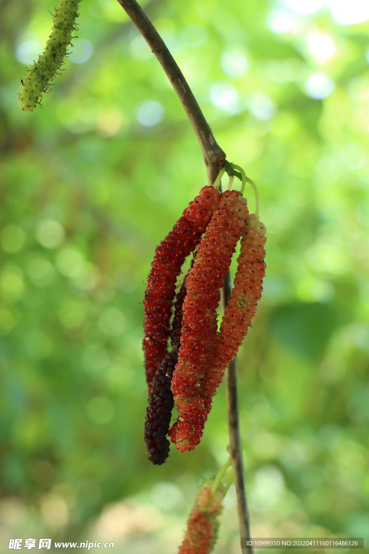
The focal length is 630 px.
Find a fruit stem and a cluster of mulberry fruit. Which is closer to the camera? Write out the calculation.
Fruit stem: at (253, 186), depth ≈ 21.4 cm
Cluster of mulberry fruit: at (196, 315), depth ≈ 18.9 cm
Comparison: 18.9 < 21.4
Answer: cluster of mulberry fruit
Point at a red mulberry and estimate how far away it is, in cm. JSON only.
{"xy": [204, 317], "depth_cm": 18.9}
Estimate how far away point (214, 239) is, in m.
0.192
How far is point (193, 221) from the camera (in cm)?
20.6
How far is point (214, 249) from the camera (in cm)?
19.1
